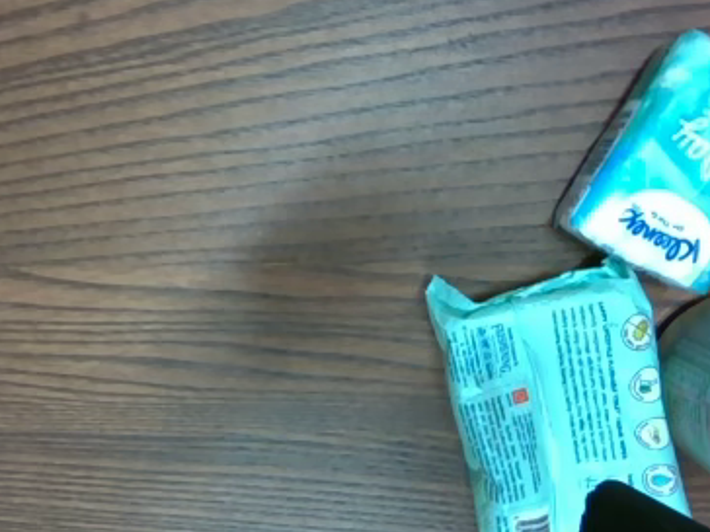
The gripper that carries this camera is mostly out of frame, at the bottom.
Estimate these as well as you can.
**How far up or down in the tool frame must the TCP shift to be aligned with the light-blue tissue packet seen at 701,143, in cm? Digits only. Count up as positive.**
2.7

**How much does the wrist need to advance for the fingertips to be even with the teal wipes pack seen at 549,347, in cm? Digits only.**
11.7

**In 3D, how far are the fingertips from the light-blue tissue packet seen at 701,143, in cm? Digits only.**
19.4

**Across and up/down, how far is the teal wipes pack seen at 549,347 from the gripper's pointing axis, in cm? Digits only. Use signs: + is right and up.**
(9.2, -4.1)

